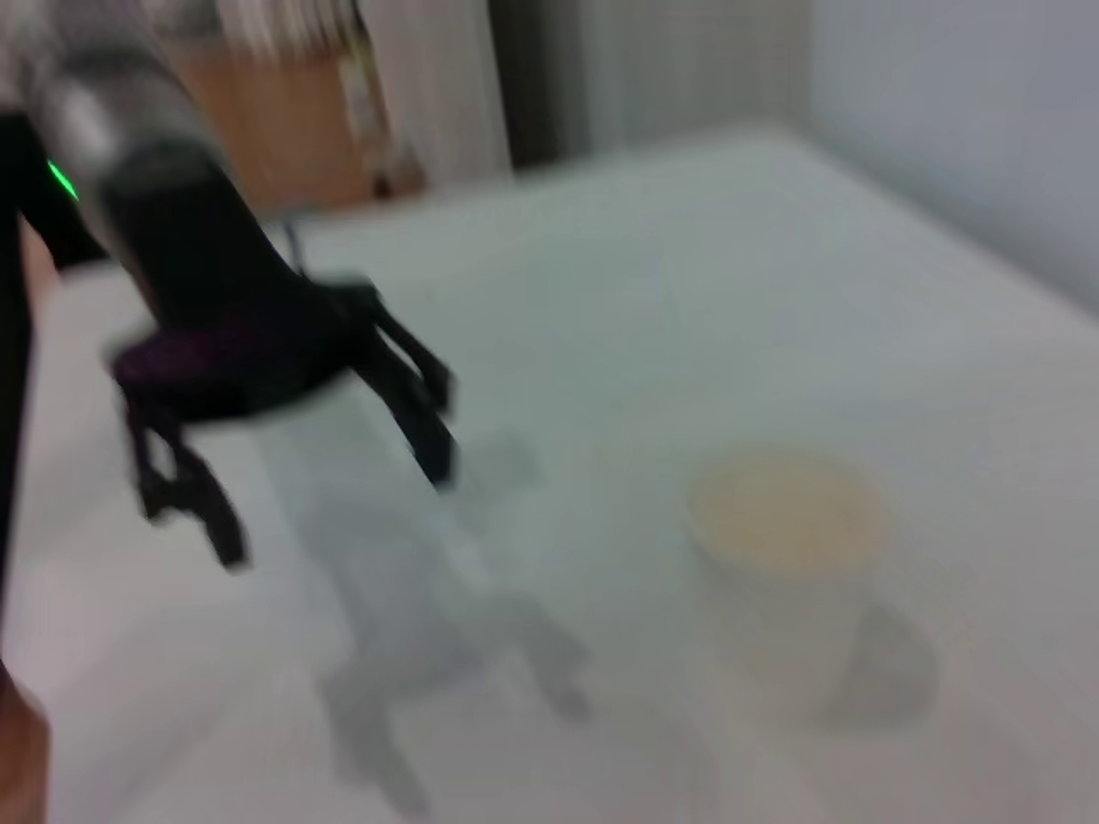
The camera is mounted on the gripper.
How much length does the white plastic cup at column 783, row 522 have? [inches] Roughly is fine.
4 inches, roughly.
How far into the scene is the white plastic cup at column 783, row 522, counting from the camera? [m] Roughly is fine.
Roughly 0.42 metres from the viewpoint.
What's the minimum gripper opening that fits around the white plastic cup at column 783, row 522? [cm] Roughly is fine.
8 centimetres
